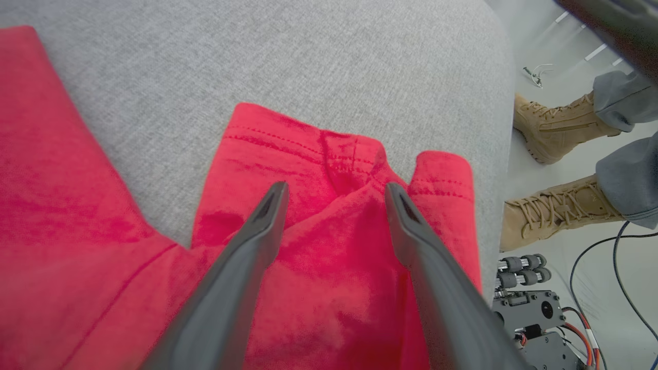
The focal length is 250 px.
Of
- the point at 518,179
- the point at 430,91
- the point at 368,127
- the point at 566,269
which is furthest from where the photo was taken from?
the point at 518,179

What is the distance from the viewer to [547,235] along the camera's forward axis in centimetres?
53.5

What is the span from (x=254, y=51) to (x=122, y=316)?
12.9 cm

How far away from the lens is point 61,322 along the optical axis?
68mm

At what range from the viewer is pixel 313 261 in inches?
3.96

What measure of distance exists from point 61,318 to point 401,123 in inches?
6.56

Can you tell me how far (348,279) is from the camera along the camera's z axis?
102 mm

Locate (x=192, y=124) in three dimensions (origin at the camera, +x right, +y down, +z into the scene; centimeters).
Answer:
(-5.8, -2.3, 10.7)

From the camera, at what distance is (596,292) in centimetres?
59.1

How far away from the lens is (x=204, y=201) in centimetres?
9.6

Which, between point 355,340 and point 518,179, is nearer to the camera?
point 355,340

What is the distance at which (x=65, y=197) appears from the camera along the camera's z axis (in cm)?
7.8

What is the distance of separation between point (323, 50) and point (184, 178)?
0.109 metres

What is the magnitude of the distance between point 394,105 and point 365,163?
0.058 m

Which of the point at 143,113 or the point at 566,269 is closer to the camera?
the point at 143,113

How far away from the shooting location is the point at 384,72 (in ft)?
0.542

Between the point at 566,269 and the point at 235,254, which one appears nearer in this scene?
the point at 235,254

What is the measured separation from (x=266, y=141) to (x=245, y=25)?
7.9 centimetres

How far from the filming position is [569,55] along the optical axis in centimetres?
116.2

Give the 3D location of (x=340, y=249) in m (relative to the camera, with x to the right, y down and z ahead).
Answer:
(0.005, 0.030, 0.106)

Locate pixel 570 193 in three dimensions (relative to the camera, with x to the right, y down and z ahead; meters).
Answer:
(0.496, 0.034, 0.495)

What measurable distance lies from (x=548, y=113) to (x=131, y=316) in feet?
3.066

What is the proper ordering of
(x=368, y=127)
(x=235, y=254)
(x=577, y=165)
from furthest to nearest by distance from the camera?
(x=577, y=165) > (x=368, y=127) > (x=235, y=254)
